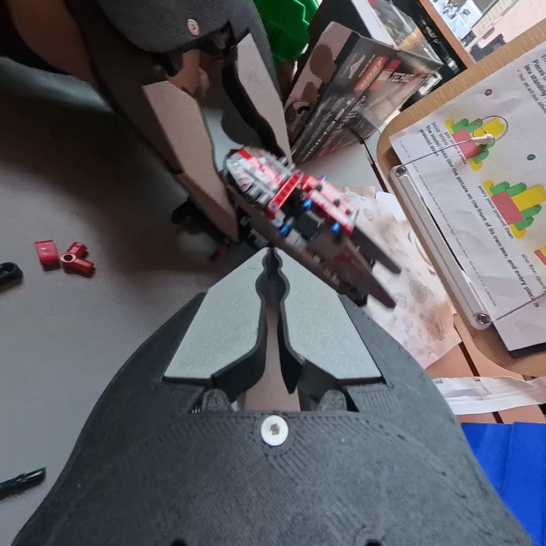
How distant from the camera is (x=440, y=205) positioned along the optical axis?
27.1 centimetres

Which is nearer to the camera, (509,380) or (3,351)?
(3,351)

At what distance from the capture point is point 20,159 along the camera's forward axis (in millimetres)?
152

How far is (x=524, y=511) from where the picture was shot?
173mm

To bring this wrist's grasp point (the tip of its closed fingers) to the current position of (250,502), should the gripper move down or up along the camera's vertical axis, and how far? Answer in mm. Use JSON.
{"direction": "down", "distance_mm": 54}

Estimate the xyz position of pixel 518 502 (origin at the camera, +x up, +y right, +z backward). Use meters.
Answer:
(-0.180, 0.193, -0.180)

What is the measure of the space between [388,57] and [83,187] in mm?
284

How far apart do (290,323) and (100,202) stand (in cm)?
17.2

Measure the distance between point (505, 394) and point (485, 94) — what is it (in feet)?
1.162

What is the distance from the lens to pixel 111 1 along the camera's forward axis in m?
0.093

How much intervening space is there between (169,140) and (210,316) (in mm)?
101

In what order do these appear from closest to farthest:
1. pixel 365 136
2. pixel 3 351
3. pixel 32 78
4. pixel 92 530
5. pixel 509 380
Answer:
pixel 92 530
pixel 3 351
pixel 32 78
pixel 509 380
pixel 365 136

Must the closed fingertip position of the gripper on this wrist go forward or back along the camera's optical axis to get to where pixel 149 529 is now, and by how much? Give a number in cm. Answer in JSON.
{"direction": "back", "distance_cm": 11.5}

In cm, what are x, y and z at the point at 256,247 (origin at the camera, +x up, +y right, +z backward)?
(2.3, -1.5, -20.1)

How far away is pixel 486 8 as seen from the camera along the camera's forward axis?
326.2 cm

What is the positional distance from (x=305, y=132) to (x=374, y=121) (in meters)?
0.238

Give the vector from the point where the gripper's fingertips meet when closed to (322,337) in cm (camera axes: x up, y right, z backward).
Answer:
(-3.6, 1.7, 7.6)

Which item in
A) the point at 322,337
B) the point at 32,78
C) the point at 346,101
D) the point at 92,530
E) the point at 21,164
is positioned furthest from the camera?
the point at 346,101

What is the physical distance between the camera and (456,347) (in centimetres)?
33.9

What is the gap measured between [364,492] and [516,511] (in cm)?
26.0

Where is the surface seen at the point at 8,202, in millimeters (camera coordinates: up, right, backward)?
(43, -162, -140)

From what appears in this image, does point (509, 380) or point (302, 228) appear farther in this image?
point (509, 380)

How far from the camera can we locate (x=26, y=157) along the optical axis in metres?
0.154

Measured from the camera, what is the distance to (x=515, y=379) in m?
0.288

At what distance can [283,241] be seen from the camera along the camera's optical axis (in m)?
0.168

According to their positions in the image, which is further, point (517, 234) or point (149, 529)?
point (517, 234)

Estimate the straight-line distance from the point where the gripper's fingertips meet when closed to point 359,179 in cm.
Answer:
30.7
